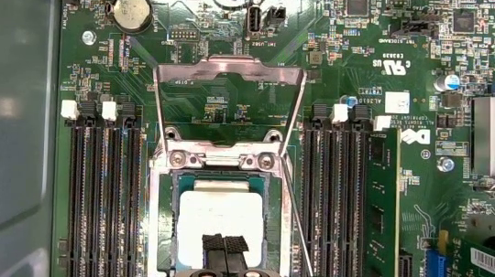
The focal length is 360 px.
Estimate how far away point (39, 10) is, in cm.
18.2
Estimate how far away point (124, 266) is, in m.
0.19
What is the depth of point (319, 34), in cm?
19.7
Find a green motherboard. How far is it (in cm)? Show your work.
Position in the image: (391, 59)
Opposite edges: (57, 135), (474, 145)
Size in the image = √((474 - 57)² + (145 - 135)²) = 417 px
Actual size ≈ 22.6 cm
Distance from the camera = focal length · actual size / size in the image = 360 · 22.6 / 417 = 19.5 cm
